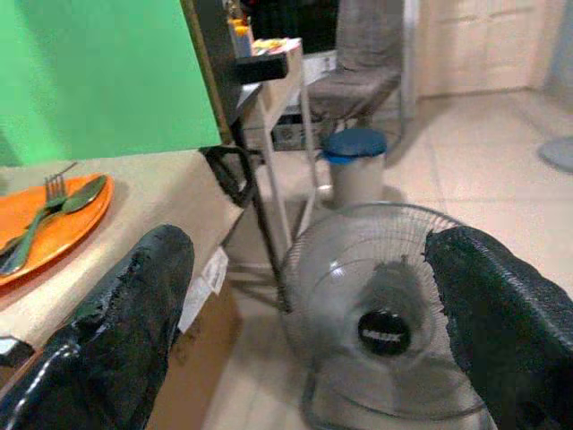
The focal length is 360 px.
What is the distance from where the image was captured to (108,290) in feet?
0.220

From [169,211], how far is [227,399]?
64.1cm

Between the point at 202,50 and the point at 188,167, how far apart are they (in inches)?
5.76

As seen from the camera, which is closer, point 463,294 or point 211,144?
point 463,294

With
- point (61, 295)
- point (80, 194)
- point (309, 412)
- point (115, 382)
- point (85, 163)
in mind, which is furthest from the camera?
point (309, 412)

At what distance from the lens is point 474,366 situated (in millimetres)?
80

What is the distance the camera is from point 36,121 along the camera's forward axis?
56.0cm

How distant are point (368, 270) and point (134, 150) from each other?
45.4 cm

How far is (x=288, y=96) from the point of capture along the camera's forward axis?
3.252 feet

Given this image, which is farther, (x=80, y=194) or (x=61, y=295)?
(x=80, y=194)

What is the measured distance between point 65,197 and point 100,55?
19.8cm

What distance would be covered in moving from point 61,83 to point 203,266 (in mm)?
335

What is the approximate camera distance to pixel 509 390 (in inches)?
2.71

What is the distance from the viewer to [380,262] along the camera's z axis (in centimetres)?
68.4

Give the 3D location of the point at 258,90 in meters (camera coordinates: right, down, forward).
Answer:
(-0.061, -0.245, 0.745)

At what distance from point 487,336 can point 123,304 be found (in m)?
0.072

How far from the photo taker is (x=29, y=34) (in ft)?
1.588

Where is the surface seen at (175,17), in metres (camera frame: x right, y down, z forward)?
(-0.136, -0.232, 0.434)

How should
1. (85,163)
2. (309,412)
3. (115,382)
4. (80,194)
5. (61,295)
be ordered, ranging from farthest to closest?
(309,412)
(85,163)
(80,194)
(61,295)
(115,382)

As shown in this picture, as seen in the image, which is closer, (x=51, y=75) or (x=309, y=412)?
(x=51, y=75)

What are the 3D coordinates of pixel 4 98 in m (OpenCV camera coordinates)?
(-0.429, -0.170, 0.548)

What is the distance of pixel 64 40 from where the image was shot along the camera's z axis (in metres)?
0.479

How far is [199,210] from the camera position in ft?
1.538
